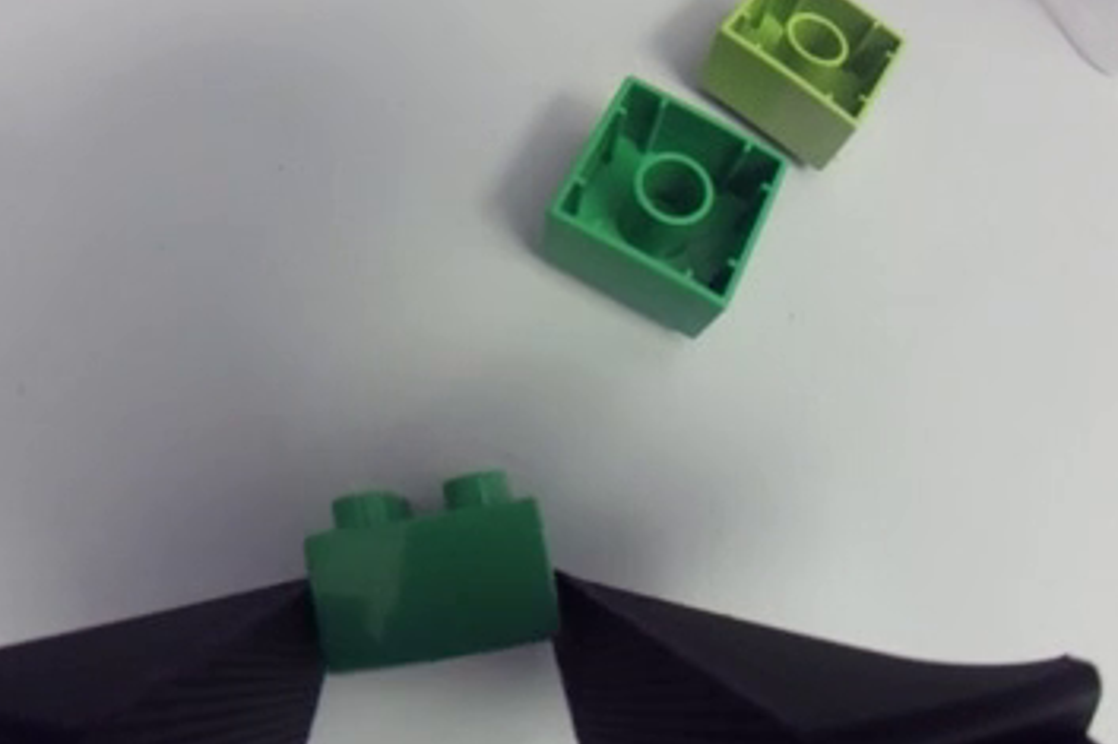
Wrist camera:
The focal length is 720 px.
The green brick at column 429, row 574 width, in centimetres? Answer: 2.5
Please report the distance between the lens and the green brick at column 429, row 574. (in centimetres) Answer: 11.8
